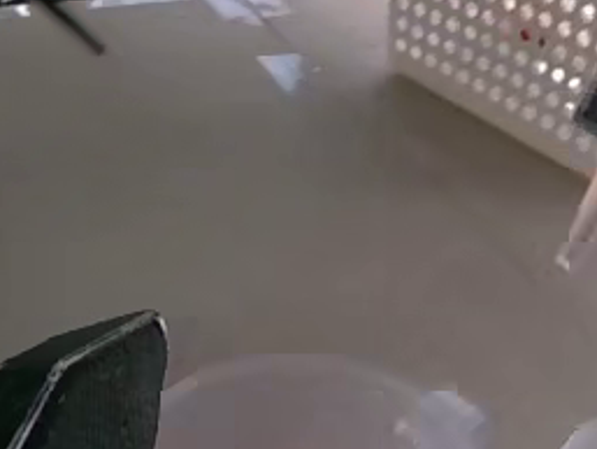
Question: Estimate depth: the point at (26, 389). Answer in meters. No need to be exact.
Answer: I'd estimate 0.08 m.

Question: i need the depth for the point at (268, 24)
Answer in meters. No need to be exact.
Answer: Somewhere near 0.70 m.

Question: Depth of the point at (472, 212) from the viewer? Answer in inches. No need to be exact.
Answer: I'd say 20 in.

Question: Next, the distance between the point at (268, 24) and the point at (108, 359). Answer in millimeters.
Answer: The distance is about 631 mm.

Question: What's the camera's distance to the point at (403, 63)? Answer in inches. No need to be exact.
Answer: About 24 in from the camera.

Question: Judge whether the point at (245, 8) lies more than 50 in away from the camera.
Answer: no

